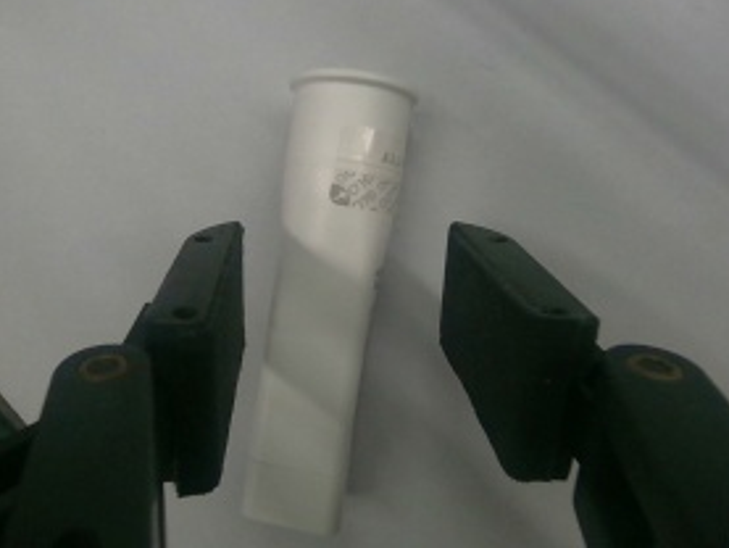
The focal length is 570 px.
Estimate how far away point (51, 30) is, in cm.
14.9
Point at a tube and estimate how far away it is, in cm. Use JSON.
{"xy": [325, 312], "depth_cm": 11.1}
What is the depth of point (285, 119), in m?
0.14
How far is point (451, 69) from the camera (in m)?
0.13
